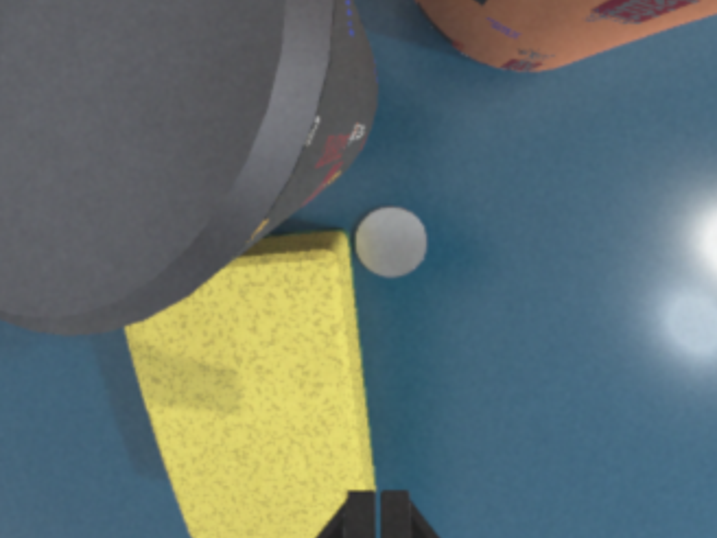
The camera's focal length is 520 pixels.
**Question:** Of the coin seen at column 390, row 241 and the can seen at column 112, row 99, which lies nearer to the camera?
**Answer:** can

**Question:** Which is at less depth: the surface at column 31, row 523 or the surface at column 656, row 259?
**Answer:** surface at column 656, row 259

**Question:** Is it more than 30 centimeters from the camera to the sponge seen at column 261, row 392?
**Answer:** nope

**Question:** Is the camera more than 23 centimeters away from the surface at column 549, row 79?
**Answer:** nope

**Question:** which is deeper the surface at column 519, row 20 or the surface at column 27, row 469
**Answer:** surface at column 27, row 469

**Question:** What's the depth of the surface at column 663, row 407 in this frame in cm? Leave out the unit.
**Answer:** 17.0

